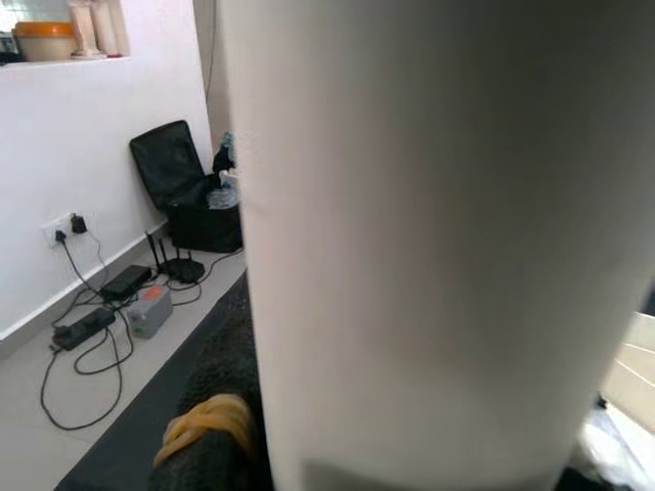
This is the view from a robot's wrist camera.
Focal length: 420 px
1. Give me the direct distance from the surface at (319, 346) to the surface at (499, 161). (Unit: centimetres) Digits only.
3.5
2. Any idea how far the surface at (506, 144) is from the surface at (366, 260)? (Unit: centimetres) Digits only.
2.2
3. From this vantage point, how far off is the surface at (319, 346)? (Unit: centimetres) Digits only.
6.1
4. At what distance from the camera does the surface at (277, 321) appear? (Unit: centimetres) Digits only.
6.4
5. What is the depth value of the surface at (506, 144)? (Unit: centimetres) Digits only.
4.7
